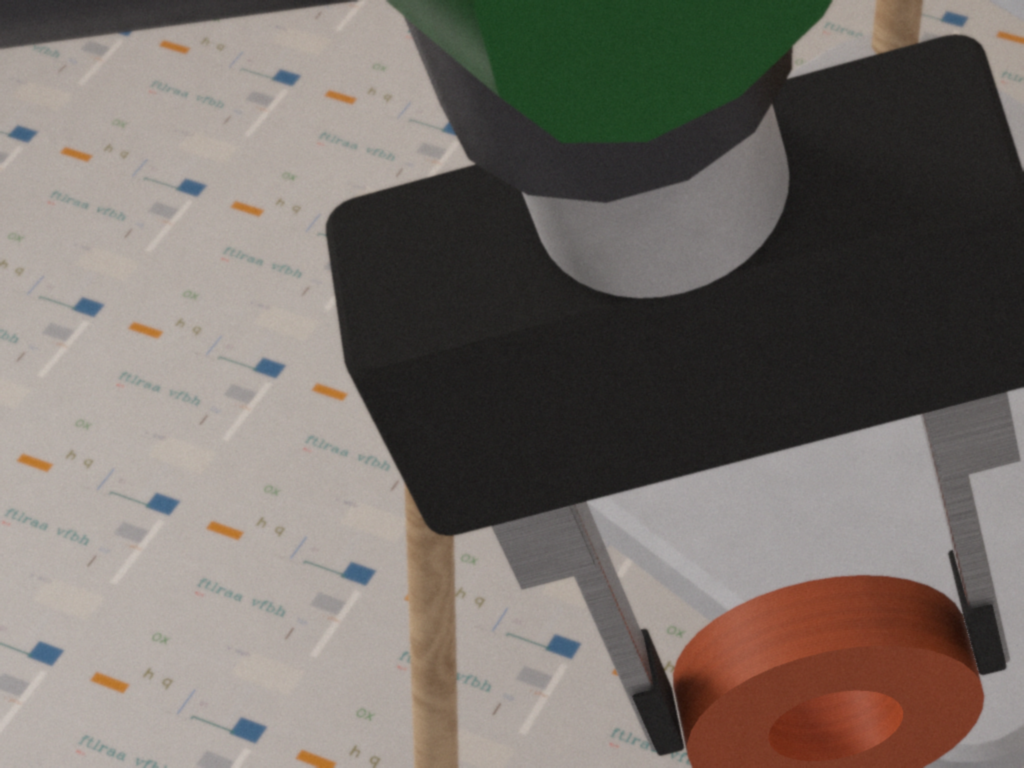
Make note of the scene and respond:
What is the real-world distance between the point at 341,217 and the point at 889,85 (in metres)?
0.106

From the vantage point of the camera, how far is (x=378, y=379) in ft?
1.860

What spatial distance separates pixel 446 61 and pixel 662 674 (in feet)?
0.814

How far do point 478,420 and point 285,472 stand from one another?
1.693 m

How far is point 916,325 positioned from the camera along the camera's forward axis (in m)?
0.578

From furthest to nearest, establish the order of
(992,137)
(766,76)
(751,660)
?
1. (751,660)
2. (992,137)
3. (766,76)

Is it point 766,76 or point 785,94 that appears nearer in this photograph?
point 766,76

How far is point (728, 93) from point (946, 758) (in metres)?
1.038

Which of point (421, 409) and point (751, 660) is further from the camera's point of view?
point (751, 660)

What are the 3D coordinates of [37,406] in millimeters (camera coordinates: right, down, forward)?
(-354, 17, 2317)

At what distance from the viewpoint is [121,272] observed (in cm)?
242.7

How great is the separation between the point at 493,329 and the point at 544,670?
5.168ft

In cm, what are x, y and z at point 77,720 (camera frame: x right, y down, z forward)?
(-29.3, 22.7, 209.4)

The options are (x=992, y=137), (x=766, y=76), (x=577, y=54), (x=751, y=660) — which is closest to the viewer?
(x=577, y=54)

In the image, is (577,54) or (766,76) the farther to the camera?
(766,76)

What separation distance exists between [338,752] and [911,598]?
1.395m

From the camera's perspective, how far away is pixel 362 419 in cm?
230.6

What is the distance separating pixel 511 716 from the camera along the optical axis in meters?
2.097

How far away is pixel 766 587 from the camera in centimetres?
155.7

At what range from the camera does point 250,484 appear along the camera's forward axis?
2257 mm

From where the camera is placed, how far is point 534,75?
0.454 metres

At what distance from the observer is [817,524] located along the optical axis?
1589 mm

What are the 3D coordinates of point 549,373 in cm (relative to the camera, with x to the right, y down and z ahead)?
(0.7, -0.2, 57.3)
